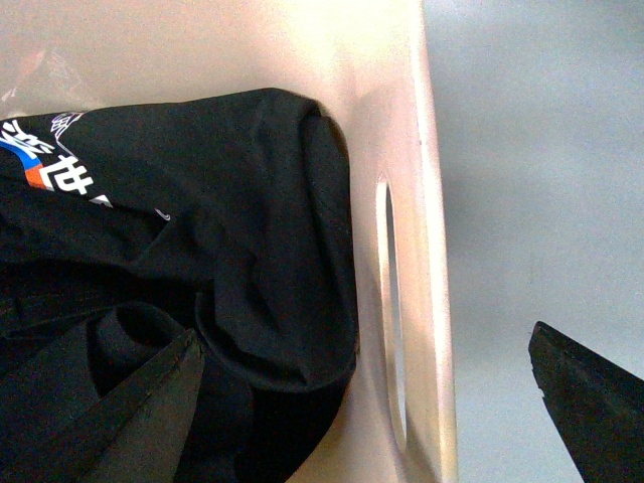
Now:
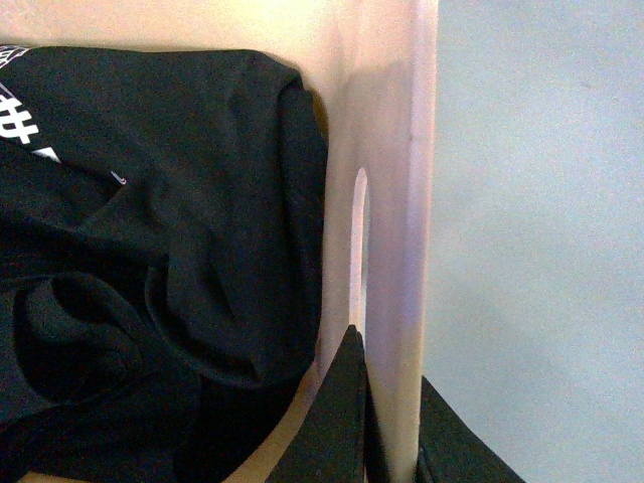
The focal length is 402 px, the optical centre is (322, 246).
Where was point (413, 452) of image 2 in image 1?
on the gripper
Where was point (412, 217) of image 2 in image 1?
moved
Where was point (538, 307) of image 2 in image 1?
hidden
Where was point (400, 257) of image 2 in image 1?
moved
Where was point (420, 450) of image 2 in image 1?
on the gripper
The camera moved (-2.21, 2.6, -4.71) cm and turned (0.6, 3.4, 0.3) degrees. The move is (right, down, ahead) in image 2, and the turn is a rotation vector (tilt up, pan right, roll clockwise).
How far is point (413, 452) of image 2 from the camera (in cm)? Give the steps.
Match in image 1: it moves with the camera, so can't triangulate
Depth by eye ≈ 6.4 cm
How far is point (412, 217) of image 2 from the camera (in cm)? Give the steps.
Match in image 1: it moved, so can't triangulate
Depth by eye ≈ 6.3 cm
